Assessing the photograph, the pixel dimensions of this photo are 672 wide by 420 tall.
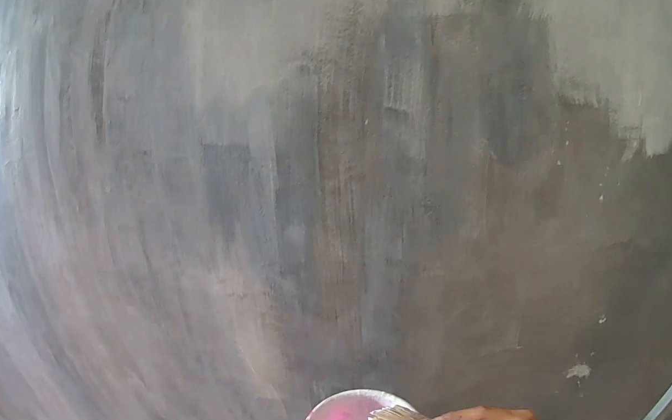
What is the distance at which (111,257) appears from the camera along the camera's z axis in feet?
1.691

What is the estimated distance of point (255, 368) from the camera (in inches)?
22.51

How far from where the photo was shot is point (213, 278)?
20.41 inches

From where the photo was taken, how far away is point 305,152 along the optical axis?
1.459 ft

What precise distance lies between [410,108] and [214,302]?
1.418 feet

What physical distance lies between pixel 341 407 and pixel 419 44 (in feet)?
1.533

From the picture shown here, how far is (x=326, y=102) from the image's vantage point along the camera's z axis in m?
0.421

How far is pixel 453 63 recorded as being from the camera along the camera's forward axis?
395mm

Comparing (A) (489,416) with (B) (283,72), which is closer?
(A) (489,416)

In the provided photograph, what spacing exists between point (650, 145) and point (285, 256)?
65.0 centimetres

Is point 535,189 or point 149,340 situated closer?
point 535,189

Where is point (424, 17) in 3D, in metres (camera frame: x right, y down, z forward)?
(0.102, -0.251, 0.377)

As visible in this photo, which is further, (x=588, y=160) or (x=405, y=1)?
(x=588, y=160)

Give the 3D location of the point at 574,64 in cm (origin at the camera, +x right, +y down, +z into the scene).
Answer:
(33.5, -22.3, 37.0)

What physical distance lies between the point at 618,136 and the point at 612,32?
17.7 centimetres

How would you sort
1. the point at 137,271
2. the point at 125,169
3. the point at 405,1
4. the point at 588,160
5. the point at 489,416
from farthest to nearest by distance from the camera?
the point at 137,271 > the point at 125,169 > the point at 588,160 > the point at 405,1 > the point at 489,416

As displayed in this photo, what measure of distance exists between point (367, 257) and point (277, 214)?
0.145 meters

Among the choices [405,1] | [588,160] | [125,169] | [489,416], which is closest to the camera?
[489,416]

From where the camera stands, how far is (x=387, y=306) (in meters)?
0.517

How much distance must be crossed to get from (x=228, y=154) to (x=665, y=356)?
1197 mm

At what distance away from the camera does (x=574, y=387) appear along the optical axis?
0.586 meters

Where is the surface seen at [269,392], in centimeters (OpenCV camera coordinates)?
(-14.7, 35.2, 59.0)

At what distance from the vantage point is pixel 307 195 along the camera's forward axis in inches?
18.26
